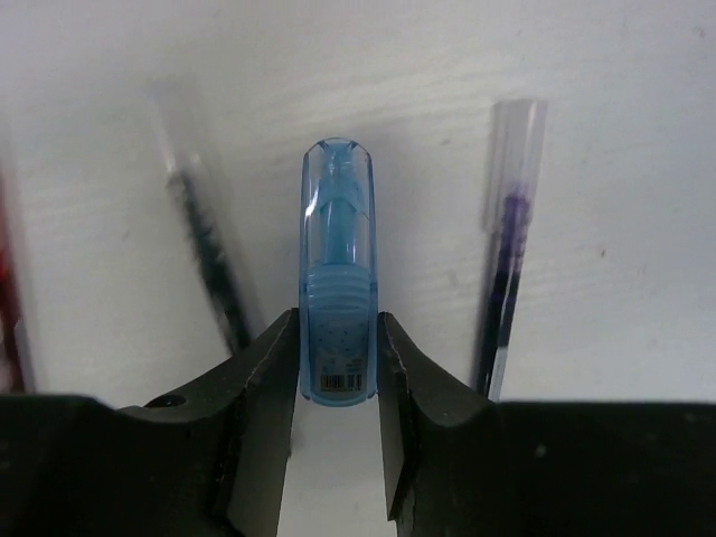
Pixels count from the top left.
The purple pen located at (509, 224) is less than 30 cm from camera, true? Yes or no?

Yes.

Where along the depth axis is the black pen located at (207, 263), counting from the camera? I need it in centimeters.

About 14.9 cm.

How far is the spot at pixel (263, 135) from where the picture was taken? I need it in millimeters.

About 144 mm.

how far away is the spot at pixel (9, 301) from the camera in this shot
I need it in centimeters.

About 15.4 cm.

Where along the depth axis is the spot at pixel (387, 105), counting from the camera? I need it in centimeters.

About 14.2 cm.

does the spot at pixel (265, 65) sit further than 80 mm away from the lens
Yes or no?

Yes.

